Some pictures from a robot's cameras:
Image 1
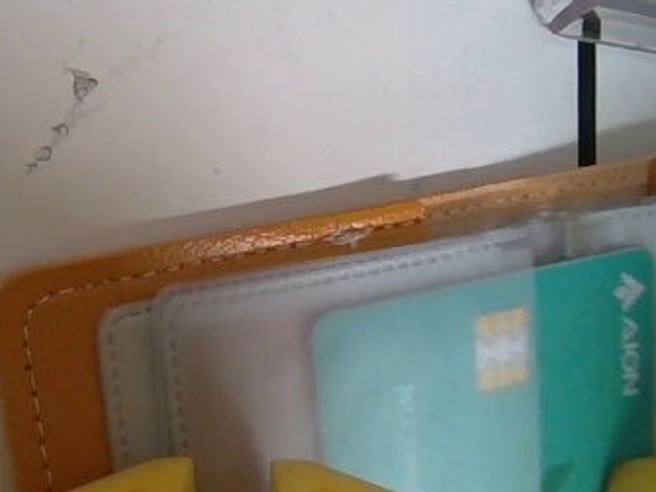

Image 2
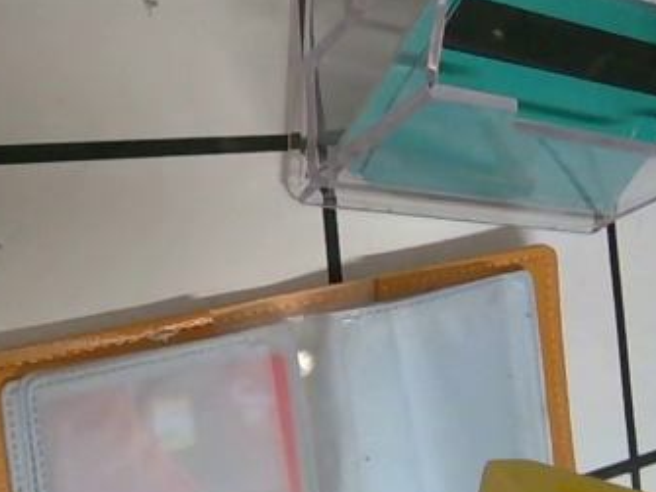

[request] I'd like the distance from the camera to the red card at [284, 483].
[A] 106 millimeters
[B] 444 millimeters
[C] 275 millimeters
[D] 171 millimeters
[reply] [D] 171 millimeters
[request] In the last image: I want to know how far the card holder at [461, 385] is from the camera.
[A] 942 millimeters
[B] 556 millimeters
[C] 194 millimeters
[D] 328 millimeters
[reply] [C] 194 millimeters
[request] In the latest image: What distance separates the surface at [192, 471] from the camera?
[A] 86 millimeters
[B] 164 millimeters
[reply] [B] 164 millimeters
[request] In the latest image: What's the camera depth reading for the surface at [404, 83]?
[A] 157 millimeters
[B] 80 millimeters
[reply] [A] 157 millimeters
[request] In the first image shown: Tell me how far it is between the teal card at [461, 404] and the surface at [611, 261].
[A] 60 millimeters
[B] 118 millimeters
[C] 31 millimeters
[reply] [C] 31 millimeters
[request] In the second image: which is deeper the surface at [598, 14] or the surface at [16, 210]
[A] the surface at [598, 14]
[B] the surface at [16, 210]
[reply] [A] the surface at [598, 14]
